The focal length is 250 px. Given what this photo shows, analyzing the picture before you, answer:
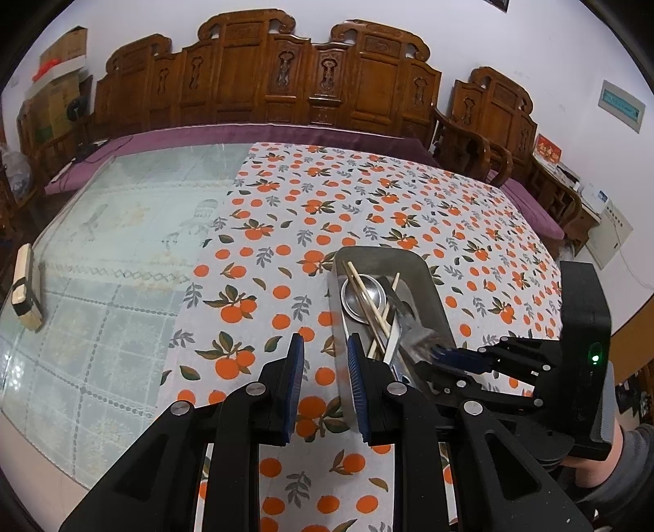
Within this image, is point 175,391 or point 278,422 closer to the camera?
point 278,422

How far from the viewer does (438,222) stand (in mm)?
474

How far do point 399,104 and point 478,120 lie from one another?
1.684ft

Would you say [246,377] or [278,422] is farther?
[246,377]

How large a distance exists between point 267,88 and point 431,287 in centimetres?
125.7

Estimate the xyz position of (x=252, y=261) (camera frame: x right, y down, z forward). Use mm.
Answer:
(-102, -24, 338)

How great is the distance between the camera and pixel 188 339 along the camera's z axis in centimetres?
25.2

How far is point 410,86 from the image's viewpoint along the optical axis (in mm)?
981

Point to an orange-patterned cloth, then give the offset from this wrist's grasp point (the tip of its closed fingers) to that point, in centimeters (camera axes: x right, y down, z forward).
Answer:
[367,196], offset (8.4, -20.3, 35.9)

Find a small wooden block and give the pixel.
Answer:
[27, 282]

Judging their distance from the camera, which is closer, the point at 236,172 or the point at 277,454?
the point at 277,454

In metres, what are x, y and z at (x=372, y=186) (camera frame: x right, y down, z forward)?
(0.100, -0.201, 0.519)

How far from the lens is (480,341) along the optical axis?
0.304 metres

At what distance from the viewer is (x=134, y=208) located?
1.284ft

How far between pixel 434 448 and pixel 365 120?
136.3cm

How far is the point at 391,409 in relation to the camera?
76 millimetres

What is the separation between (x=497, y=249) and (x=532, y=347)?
381mm

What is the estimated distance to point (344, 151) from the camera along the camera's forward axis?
634mm

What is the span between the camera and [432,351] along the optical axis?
0.217 metres

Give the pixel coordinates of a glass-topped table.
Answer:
(122,254)
